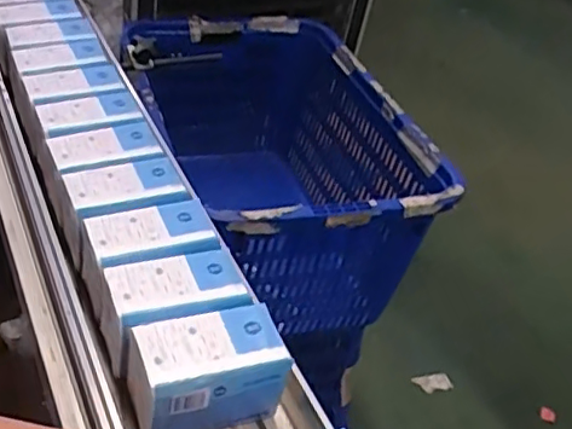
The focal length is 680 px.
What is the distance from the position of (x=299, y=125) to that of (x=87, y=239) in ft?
4.048

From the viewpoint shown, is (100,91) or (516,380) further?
(516,380)

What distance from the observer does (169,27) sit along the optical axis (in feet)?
4.949

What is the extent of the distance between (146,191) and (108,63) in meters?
0.253

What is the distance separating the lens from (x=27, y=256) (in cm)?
70.3

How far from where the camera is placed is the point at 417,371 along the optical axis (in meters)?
1.795

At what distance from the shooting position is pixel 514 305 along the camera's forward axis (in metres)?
2.015

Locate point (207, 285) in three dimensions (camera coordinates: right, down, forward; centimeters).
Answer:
(-7.0, 6.3, 59.8)

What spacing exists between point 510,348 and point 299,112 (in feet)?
2.798

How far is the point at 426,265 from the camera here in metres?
2.186

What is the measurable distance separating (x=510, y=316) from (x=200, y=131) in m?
1.001

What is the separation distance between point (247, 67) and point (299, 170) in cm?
29.0

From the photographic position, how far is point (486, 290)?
2073 millimetres

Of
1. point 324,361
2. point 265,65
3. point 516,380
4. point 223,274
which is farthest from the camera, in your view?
point 516,380

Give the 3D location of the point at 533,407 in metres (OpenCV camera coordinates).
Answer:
(0.601, 0.478, 1.801)

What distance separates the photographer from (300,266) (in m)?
1.162

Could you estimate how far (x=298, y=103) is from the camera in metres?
1.786

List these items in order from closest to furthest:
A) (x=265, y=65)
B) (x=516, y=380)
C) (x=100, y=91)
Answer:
1. (x=100, y=91)
2. (x=265, y=65)
3. (x=516, y=380)

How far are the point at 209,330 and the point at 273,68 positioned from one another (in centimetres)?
122.3

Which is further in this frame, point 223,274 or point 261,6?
point 261,6

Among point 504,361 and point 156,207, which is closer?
point 156,207

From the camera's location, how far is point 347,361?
1.535m

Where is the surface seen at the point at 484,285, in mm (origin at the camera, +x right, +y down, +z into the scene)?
(562, 206, 2083)
